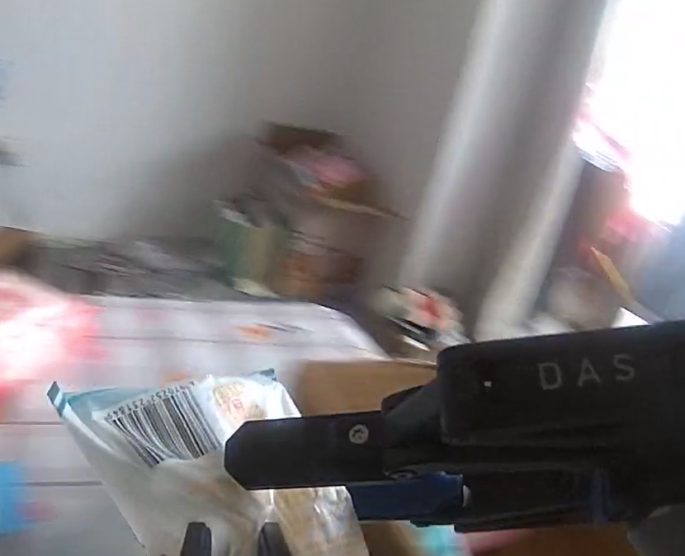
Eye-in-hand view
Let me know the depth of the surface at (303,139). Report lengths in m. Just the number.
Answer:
2.159
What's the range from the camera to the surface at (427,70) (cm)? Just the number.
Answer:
182.5
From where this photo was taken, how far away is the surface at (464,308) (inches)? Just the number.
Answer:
78.1
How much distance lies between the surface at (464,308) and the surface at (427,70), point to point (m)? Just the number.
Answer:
0.761
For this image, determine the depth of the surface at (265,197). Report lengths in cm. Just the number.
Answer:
207.4
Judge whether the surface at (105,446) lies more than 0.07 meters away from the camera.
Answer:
yes
